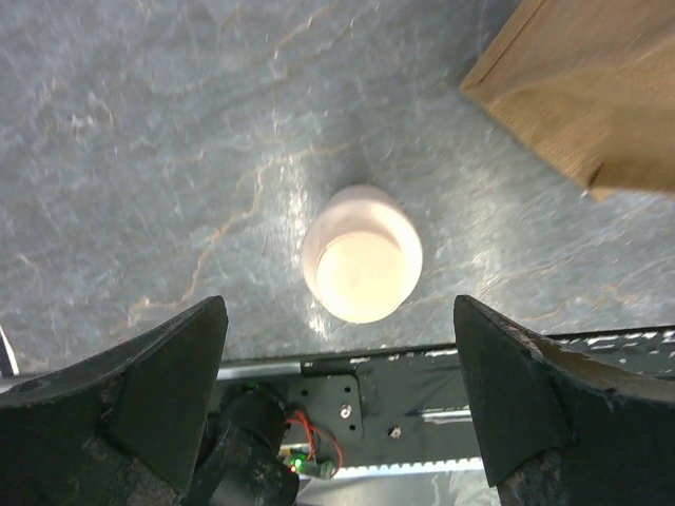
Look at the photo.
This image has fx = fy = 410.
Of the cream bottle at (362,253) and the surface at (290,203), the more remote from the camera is the surface at (290,203).
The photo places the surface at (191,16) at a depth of 319mm.
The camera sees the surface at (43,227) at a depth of 365mm.
